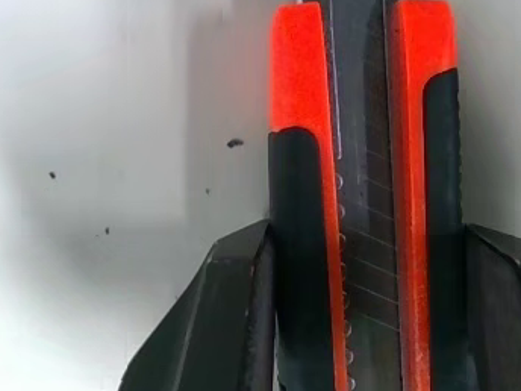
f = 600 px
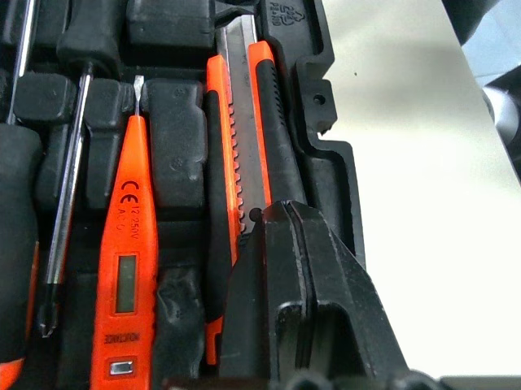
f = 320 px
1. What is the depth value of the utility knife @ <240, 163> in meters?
~0.119 metres
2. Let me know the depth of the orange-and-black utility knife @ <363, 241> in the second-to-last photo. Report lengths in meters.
~0.094 metres
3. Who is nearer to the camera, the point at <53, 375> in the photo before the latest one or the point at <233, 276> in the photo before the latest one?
the point at <233, 276> in the photo before the latest one
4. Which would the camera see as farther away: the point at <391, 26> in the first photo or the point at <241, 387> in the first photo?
the point at <391, 26> in the first photo
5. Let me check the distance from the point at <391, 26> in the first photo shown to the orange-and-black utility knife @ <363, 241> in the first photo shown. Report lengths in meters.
~0.034 metres
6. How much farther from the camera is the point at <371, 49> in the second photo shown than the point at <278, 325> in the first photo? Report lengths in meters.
0.066 metres
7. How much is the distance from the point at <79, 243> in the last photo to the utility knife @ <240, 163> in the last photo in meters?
~0.060 metres
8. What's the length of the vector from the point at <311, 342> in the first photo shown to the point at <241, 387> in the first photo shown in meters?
~0.031 metres
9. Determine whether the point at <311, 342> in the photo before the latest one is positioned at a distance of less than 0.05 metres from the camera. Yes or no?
no
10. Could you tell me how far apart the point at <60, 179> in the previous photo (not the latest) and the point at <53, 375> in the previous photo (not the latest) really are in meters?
~0.033 metres
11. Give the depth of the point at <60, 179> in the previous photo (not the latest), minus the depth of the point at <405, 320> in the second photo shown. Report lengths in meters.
-0.021 metres
